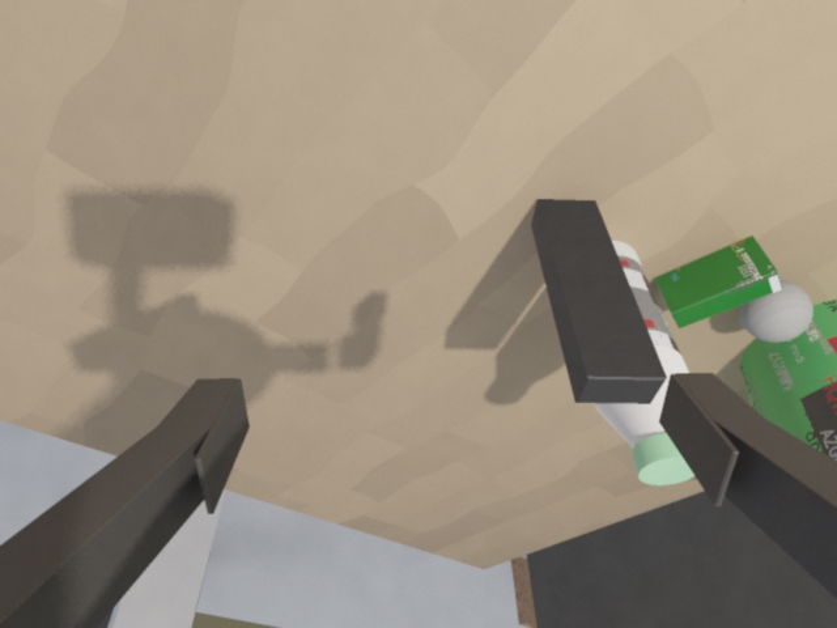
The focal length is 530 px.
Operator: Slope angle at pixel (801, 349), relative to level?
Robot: 83 degrees
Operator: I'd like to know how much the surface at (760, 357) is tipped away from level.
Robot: 83 degrees
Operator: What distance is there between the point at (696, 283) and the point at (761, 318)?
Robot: 52 mm
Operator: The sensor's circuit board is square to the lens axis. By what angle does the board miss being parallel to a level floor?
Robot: 47 degrees
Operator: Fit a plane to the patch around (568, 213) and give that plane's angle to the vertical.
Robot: 0 degrees
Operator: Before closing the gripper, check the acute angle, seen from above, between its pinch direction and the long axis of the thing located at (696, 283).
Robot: 36 degrees
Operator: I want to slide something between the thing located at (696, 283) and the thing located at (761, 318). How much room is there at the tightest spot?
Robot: 16 mm
